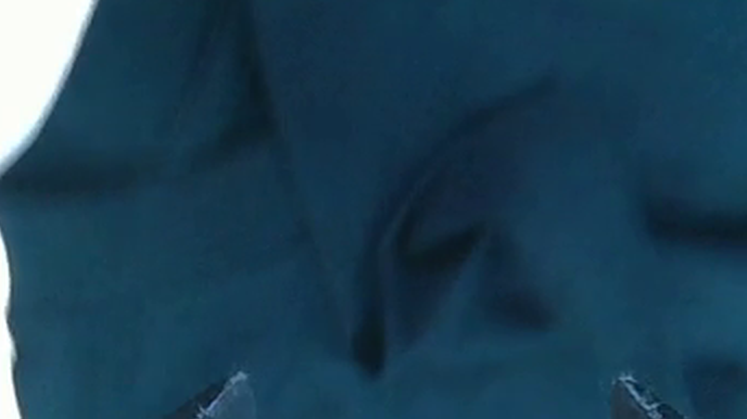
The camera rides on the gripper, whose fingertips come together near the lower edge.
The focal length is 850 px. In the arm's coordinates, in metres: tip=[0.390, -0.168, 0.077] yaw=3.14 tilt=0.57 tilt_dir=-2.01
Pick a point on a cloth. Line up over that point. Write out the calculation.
Cloth: pixel (502, 83)
Spot straight below the gripper: (366, 289)
Error right in the picture: about 0.033 m
Error up in the picture: about 0.047 m
Picture right, in the arm's axes = (cos(yaw), sin(yaw)) = (cos(3.14), sin(3.14)) = (-1.000, 0.002)
Picture up, in the arm's axes = (-sin(yaw), cos(yaw)) = (-0.002, -1.000)
Move = error right * picture right + error up * picture up = 0.033 * (-1.000, 0.002) + 0.047 * (-0.002, -1.000) = (-0.033, -0.047) m
Target = tip + move = (0.390, -0.168) + (-0.033, -0.047) = (0.357, -0.215) m
Distance to move = sqrt((-0.033)^2 + (-0.047)^2) = 0.057 m
Already lined up (within 0.02 m)? 0.057 >= 0.02, so no
